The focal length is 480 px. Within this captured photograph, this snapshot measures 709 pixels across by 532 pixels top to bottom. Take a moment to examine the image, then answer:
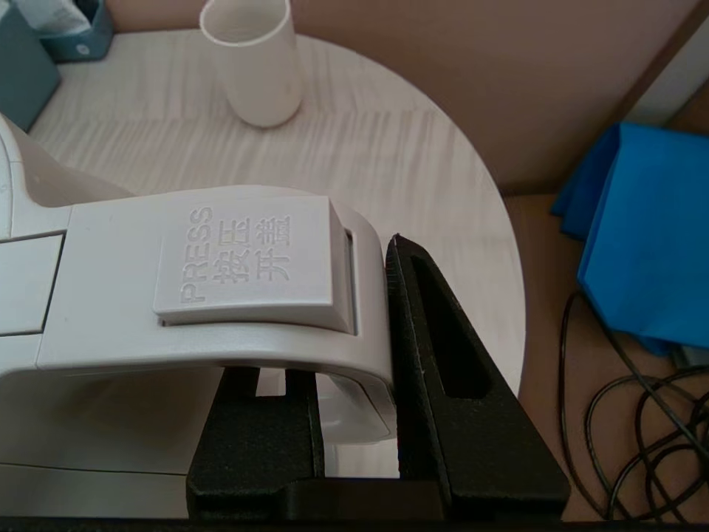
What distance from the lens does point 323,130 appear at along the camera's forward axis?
0.44 m

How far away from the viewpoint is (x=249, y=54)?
364mm

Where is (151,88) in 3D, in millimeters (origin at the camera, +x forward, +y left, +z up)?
(483, 216, 188)

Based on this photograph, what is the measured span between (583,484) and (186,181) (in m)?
0.55

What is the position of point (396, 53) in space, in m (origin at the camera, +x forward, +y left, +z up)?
(0.574, -0.048, 0.254)

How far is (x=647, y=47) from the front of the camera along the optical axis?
0.57m

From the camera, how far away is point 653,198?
561 millimetres

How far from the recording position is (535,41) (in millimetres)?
564

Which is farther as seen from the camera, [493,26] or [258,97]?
[493,26]

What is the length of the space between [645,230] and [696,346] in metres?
0.16

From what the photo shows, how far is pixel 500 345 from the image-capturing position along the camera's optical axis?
347mm

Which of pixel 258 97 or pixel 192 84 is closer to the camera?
pixel 258 97

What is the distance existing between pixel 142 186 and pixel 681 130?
64.0cm

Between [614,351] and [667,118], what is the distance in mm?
300

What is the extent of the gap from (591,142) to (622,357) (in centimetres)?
30.9

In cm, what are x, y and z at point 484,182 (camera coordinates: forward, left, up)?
(40.6, -10.6, 6.9)

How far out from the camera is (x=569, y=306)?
0.65 meters

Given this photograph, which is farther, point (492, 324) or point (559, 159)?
point (559, 159)

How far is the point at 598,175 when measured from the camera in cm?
61.7

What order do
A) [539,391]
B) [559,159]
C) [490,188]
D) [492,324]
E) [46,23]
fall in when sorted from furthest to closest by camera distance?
[559,159] → [539,391] → [46,23] → [490,188] → [492,324]

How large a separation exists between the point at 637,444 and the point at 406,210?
1.411 feet

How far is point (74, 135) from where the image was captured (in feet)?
1.52

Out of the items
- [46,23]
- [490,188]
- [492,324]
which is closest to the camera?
[492,324]
